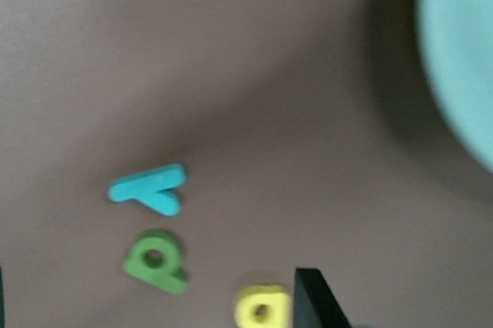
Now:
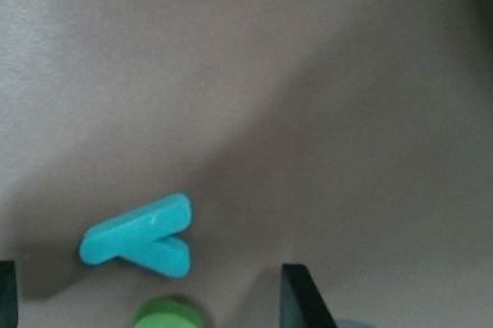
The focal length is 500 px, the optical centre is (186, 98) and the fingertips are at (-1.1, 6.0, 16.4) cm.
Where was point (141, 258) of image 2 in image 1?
[147, 201]
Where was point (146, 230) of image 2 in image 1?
[151, 185]
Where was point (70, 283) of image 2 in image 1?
[99, 211]
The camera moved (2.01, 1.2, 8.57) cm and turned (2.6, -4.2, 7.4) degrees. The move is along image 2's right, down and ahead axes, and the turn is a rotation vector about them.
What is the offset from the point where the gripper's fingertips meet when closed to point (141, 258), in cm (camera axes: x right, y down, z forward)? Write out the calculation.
In image 1: (147, 201)
Lens distortion: small
Corrected for the turn = (147, 201) rotated by (-2.6, 4.2, -7.4) degrees = (199, 226)
Shift in x = 199 − 141 = 58 px
Pixels from centre = 199 − 186 = 13 px
Depth = (focal length × move right − pixels from centre × move ahead) / shift = (500 × 2.01 − 13 × 8.57) / 58 = (1005 − 111.41) / 58 = 893.59 / 58 = 15.4 cm
Right of the camera = (x − centre x) × depth / focal length = (141 − 186) × 15.4 / 500 = -1.4 cm
Down from the camera = (y − centre y) × depth / focal length = (258 − 98) × 15.4 / 500 = 4.9 cm
Offset = (right, down, depth) − fingertips = (-1.4, 4.9, 15.4) − (-1.1, 6.0, 16.4) = (-0.3, -1.1, -1.0) cm
Between the fingers? maybe
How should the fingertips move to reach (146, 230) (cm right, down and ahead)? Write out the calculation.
In image 1: (151, 185)
Lens distortion: small
Corrected for the turn = (151, 185) rotated by (-2.6, 4.2, -7.4) degrees = (201, 210)
Shift in x = 201 − 146 = 55 px
Pixels from centre = 201 − 186 = 15 px
Depth = (focal length × move right − pixels from centre × move ahead) / shift = (500 × 2.01 − 15 × 8.57) / 55 = (1005 − 128.55) / 55 = 876.45 / 55 = 15.9 cm
Right of the camera = (x − centre x) × depth / focal length = (146 − 186) × 15.9 / 500 = -1.3 cm
Down from the camera = (y − centre y) × depth / focal length = (230 − 98) × 15.9 / 500 = 4.2 cm
Offset = (right, down, depth) − fingertips = (-1.3, 4.2, 15.9) − (-1.1, 6.0, 16.4) = (-0.2, -1.8, -0.5) cm
Between the fingers? no
